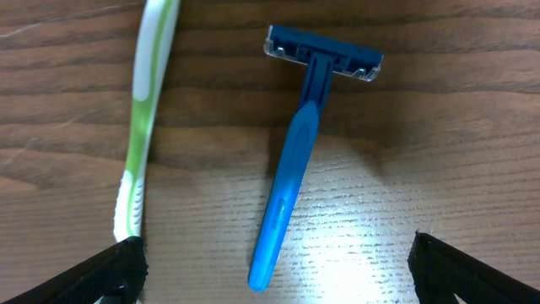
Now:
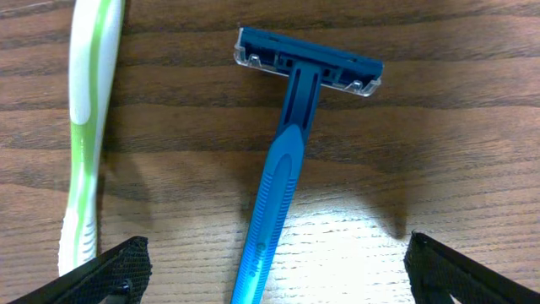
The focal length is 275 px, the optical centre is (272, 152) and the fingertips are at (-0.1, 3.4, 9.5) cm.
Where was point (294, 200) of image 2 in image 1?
[308, 169]
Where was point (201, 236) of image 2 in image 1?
[229, 200]
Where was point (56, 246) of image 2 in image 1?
[111, 208]
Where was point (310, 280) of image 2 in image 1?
[321, 241]
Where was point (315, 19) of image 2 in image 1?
[329, 19]
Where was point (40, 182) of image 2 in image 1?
[99, 152]
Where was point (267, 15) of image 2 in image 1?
[291, 16]
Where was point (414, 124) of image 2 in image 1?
[409, 106]
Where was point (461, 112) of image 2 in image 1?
[448, 96]
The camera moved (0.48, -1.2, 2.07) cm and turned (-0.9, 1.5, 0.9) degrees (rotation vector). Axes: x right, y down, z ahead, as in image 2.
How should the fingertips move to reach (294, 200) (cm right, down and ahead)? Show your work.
Match in image 1: (308, 169)
Lens distortion: small
Without the rotation = (308, 169) rotated by (0.9, -1.5, -0.9) degrees = (301, 164)
Shift in y = 164 - 200 = -36 px
Pixels from centre = 164 - 152 = 12 px
Depth = (focal length * move down - pixels from centre * move ahead) / shift = (275 * (-1.2) - 12 * 2.07) / (-36) = (-330 - 24.84) / (-36) = -354.84 / (-36) = 9.9 cm
Right of the camera = (x - centre x) * depth / focal length = (294 - 272) * 9.9 / 275 = 0.8 cm
Down from the camera = (y - centre y) * depth / focal length = (200 - 152) * 9.9 / 275 = 1.7 cm
From the fingertips = (right, down, depth) - fingertips = (0.8, 1.7, 9.9) - (-0.1, 3.4, 9.5) = (0.9, -1.7, 0.4) cm
Would closing now pinch that exact spot? maybe
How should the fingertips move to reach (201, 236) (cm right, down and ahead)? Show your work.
Match in image 1: (229, 200)
Lens distortion: small
Without the rotation = (229, 200) rotated by (0.9, -1.5, -0.9) degrees = (222, 196)
Shift in y = 196 - 236 = -40 px
Pixels from centre = 196 - 152 = 44 px
Depth = (focal length * move down - pixels from centre * move ahead) / shift = (275 * (-1.2) - 44 * 2.07) / (-40) = (-330 - 91.08) / (-40) = -421.08 / (-40) = 10.5 cm
Right of the camera = (x - centre x) * depth / focal length = (201 - 272) * 10.5 / 275 = -2.7 cm
Down from the camera = (y - centre y) * depth / focal length = (236 - 152) * 10.5 / 275 = 3.2 cm
From the fingertips = (right, down, depth) - fingertips = (-2.7, 3.2, 10.5) - (-0.1, 3.4, 9.5) = (-2.6, -0.2, 1.0) cm
Would closing now pinch that exact spot? maybe
